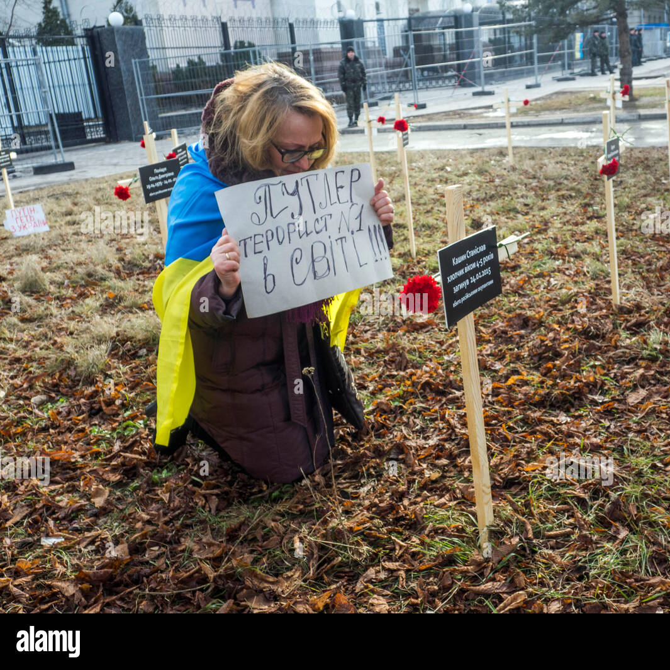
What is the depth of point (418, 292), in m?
2.13
